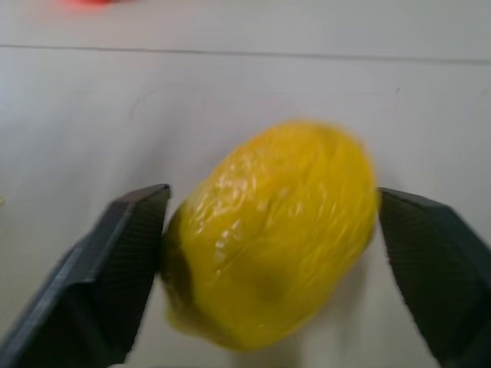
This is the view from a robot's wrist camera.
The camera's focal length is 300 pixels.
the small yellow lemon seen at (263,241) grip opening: 4.4 cm
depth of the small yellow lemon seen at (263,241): 7.2 cm
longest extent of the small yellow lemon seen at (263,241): 6.6 cm
